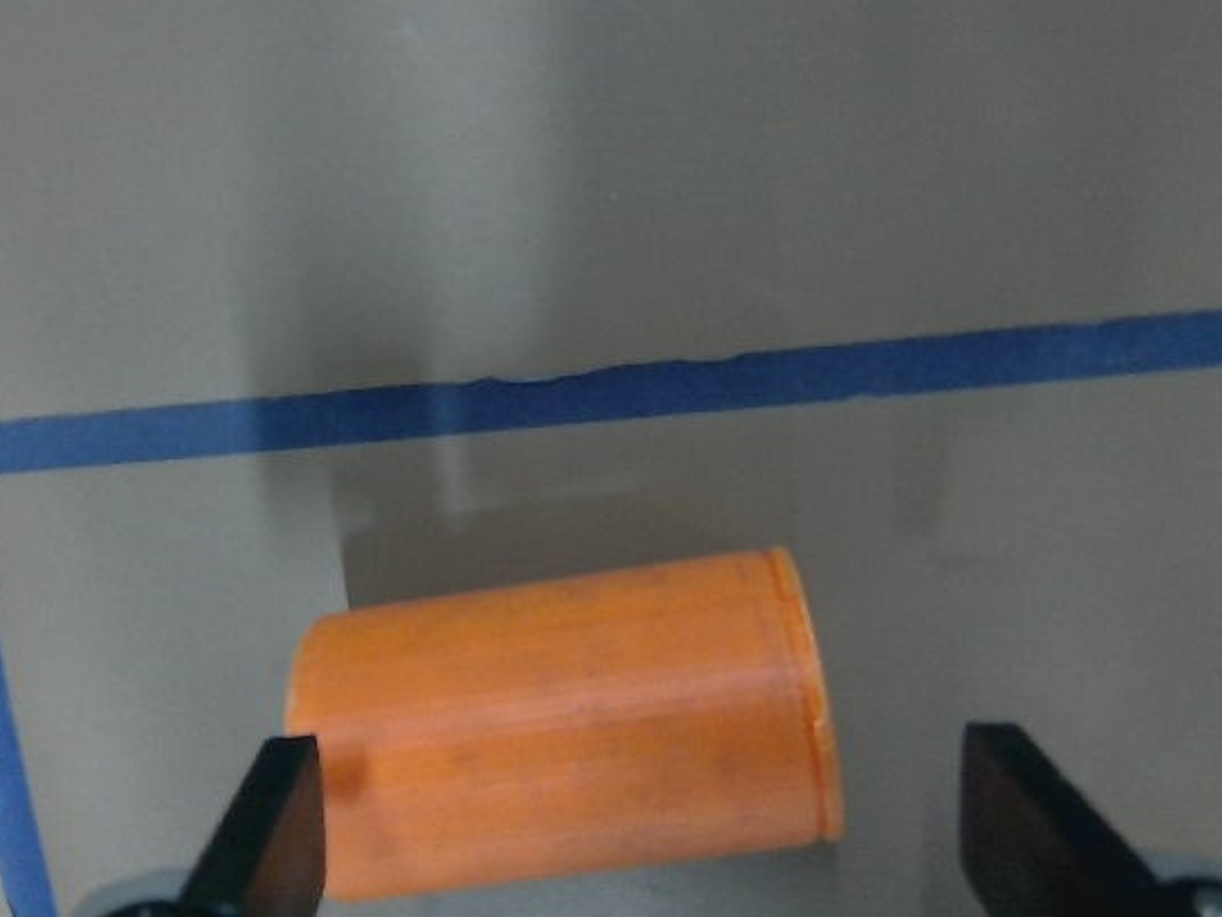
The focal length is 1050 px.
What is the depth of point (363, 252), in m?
0.186
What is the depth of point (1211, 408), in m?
0.183
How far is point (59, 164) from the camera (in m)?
0.186
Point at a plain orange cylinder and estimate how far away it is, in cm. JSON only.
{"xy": [623, 718], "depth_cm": 15.8}
